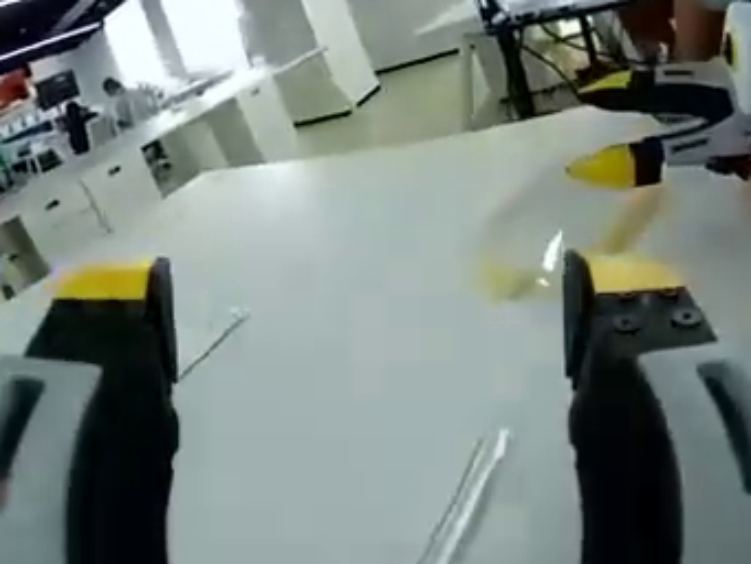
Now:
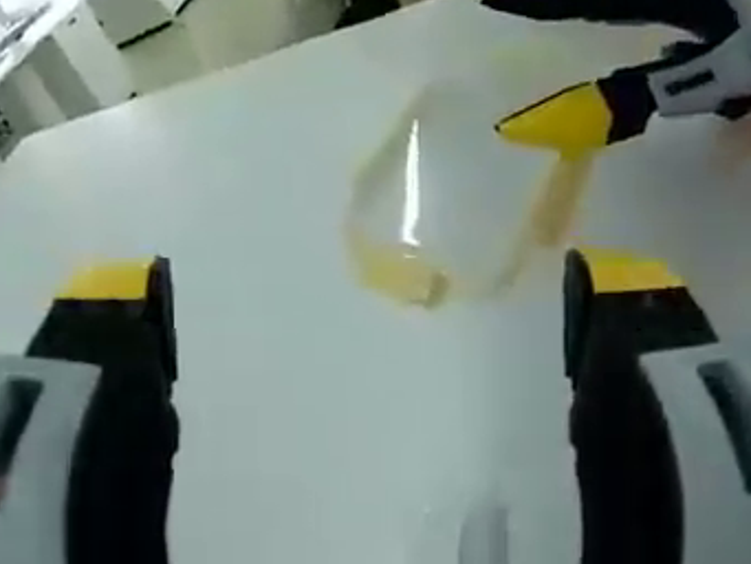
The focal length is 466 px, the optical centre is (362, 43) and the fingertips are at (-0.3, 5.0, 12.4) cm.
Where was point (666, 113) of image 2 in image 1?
[671, 163]
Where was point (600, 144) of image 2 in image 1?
[630, 186]
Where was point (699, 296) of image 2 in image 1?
[699, 299]
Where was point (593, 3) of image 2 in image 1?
[643, 100]
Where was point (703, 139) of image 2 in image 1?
[730, 203]
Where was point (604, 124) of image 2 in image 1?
[630, 170]
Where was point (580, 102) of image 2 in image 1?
[616, 155]
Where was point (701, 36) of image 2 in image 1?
[708, 119]
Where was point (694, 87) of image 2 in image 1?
[693, 147]
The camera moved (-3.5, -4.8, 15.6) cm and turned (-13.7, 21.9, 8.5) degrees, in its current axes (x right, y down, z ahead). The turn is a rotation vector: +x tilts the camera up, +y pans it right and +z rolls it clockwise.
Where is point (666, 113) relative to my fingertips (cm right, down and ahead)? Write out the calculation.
Same point in image 1: (671, 163)
Lens distortion: too large to triangulate
Depth by eye ≈ 16.5 cm
Right of the camera ≈ 12.9 cm
Down from the camera ≈ 2.9 cm
Offset = (right, down, depth) - fingertips = (12.9, 2.9, 16.5) - (-0.3, 5.0, 12.4) = (13.2, -2.1, 4.1) cm
Between the fingers? no
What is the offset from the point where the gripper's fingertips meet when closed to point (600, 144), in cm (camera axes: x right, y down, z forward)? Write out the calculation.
Same point in image 1: (630, 186)
Lens distortion: too large to triangulate
Depth by eye ≈ 17.9 cm
Right of the camera ≈ 10.3 cm
Down from the camera ≈ 4.3 cm
Offset = (right, down, depth) - fingertips = (10.3, 4.3, 17.9) - (-0.3, 5.0, 12.4) = (10.6, -0.7, 5.5) cm
Between the fingers? no
